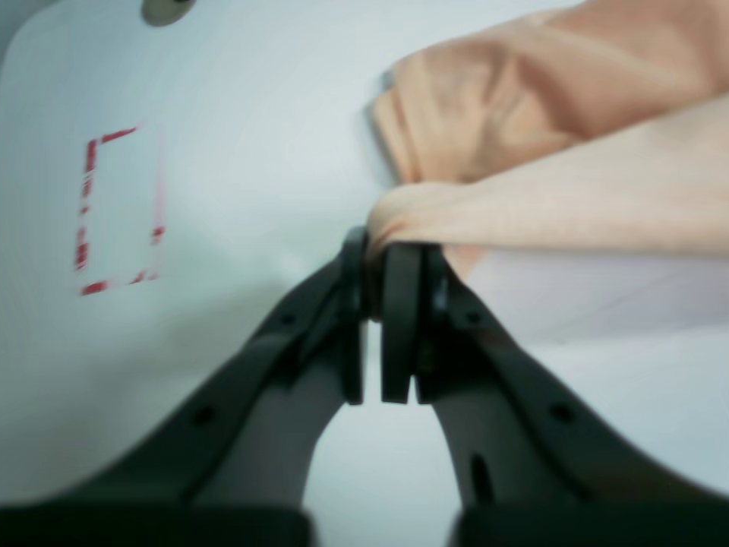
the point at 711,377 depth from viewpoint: 0.207 meters
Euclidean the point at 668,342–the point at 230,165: 0.335 meters
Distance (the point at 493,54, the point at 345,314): 0.268 meters
